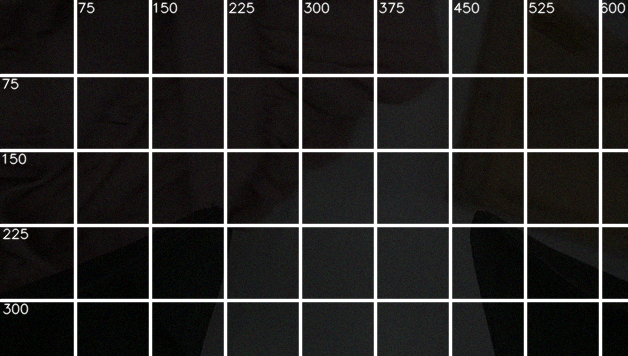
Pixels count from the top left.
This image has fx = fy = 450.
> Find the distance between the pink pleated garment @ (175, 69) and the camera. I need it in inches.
9.5 inches.
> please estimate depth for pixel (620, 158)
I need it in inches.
21.9 inches.
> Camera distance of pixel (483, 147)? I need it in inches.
16.3 inches.
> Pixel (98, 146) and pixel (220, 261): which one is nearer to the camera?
Pixel (220, 261).
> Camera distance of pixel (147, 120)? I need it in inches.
9.7 inches.
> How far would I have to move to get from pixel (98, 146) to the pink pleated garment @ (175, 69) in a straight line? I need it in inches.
2.3 inches.
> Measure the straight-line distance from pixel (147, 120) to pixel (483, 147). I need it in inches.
11.8 inches.
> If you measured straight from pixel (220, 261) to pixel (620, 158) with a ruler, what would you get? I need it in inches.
23.7 inches.
